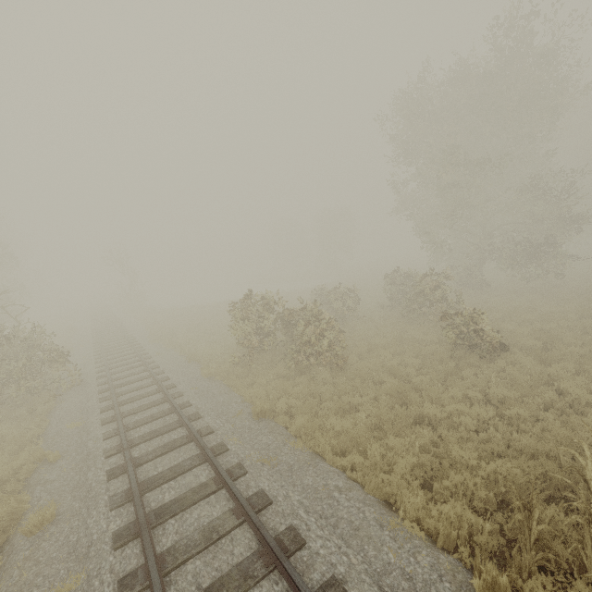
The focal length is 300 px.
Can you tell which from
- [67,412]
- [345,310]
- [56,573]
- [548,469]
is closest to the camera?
[56,573]

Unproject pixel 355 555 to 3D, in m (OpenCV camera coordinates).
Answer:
(0.90, 3.93, 4.48)

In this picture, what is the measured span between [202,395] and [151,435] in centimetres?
261

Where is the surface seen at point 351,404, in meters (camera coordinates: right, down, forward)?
(1.70, 3.36, 9.15)

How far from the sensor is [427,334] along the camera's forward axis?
14672 mm

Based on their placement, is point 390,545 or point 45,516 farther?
point 45,516

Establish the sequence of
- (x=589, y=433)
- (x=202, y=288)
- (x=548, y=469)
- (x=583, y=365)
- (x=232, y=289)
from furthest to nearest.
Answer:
(x=202, y=288) → (x=232, y=289) → (x=583, y=365) → (x=589, y=433) → (x=548, y=469)

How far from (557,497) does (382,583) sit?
4.07 metres

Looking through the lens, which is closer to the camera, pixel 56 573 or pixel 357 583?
pixel 357 583

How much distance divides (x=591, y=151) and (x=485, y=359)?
113ft

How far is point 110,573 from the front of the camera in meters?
4.59

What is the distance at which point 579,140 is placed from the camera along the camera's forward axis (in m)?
31.7

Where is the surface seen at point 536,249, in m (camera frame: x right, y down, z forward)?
(15.60, -3.04, 19.23)

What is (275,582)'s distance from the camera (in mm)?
4164

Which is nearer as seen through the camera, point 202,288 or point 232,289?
point 232,289

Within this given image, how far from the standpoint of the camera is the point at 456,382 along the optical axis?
9273mm

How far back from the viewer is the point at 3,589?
4812mm

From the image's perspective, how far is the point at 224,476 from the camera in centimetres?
600

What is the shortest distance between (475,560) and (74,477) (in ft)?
27.8

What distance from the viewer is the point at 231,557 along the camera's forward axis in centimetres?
460
